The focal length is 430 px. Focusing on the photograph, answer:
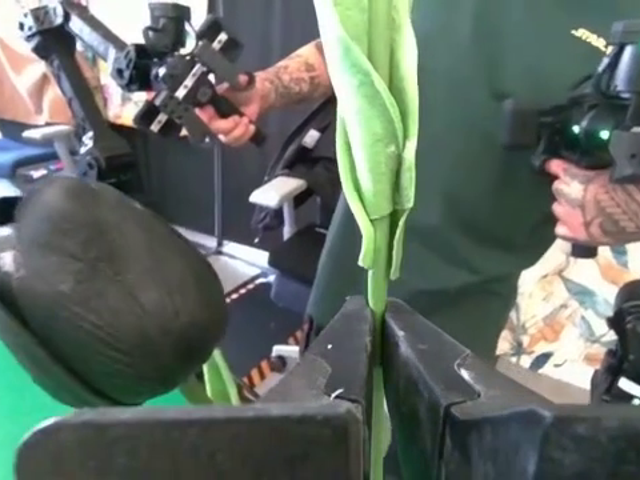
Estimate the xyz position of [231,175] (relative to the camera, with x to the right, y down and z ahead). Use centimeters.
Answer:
(-52.9, -38.6, 260.9)

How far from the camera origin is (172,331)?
0.08 m

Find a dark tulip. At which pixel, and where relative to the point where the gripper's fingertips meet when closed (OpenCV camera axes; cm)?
(106,288), offset (-4.8, -1.2, -4.0)

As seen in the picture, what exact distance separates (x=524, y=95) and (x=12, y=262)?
1.711ft

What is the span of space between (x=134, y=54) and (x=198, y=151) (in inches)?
83.29

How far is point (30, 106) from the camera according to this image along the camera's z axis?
2501mm

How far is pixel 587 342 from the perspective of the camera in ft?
5.23

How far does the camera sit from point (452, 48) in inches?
19.70

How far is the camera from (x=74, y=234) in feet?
0.22

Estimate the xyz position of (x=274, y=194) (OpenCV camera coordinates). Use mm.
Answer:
(-140, -141, 1334)

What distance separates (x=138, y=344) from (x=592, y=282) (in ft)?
5.89

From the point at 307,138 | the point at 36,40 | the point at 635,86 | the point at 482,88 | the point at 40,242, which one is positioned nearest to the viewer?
the point at 40,242

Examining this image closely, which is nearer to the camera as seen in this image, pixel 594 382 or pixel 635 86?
pixel 635 86

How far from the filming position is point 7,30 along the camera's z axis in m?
2.62

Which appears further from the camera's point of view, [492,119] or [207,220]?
[207,220]

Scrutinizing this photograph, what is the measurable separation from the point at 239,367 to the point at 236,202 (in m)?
1.14

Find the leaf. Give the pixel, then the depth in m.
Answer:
[371,120], 0.094 m

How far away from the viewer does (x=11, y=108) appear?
254.7 centimetres

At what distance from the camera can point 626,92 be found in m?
0.33
